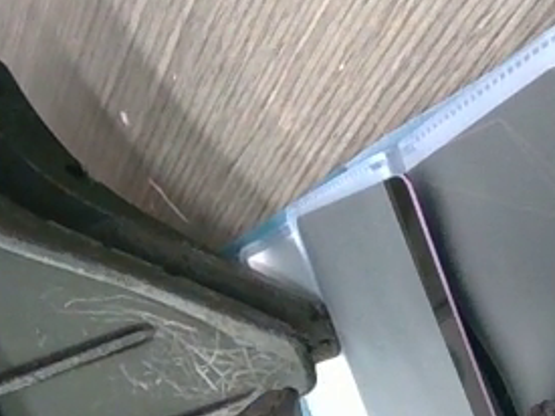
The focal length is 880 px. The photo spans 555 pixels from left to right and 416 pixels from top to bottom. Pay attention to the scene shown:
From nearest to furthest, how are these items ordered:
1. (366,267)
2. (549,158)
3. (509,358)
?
(549,158)
(509,358)
(366,267)

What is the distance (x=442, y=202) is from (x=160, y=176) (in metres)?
0.108

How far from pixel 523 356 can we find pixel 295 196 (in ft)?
0.255

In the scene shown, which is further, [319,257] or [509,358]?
[319,257]

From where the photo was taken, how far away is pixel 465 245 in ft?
0.484

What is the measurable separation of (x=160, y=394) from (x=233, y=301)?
2.6 centimetres

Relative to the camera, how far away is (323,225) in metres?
0.185

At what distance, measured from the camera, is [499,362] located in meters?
0.149

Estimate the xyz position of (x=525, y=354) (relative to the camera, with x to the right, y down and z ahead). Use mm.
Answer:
(42, 24, 141)

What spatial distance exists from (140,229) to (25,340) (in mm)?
34

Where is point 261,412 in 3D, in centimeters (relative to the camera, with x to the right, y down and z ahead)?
(-0.2, 3.2, 13.5)

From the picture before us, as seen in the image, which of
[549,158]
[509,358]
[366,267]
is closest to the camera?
[549,158]

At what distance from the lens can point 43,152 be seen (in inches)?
8.83

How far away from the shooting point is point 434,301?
0.156m

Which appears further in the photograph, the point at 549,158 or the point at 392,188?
the point at 392,188

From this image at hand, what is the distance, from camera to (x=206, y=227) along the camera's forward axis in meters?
0.232

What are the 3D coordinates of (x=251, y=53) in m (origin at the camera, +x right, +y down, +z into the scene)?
(-0.005, -0.034, 0.205)

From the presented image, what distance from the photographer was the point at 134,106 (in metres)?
0.242

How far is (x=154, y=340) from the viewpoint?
0.610ft

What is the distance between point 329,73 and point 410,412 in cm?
7.3

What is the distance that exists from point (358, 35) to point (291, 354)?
0.216ft

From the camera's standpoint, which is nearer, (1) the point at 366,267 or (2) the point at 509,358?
(2) the point at 509,358

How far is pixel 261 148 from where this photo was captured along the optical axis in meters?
0.210
